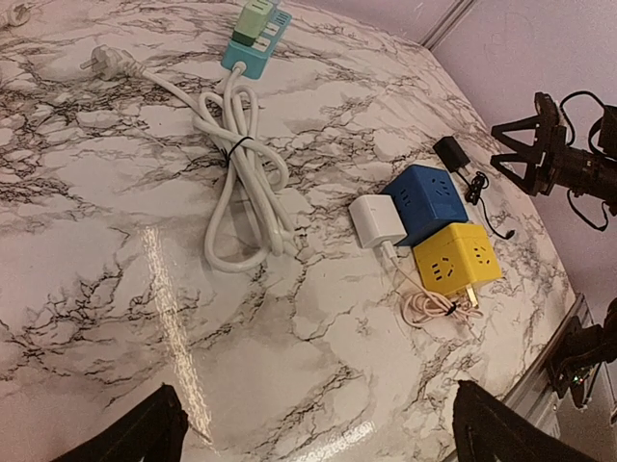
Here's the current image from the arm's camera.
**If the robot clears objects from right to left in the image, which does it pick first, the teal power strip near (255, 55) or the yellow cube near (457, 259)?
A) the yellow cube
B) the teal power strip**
A) the yellow cube

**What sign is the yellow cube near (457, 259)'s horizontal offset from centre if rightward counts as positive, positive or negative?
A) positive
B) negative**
A) positive

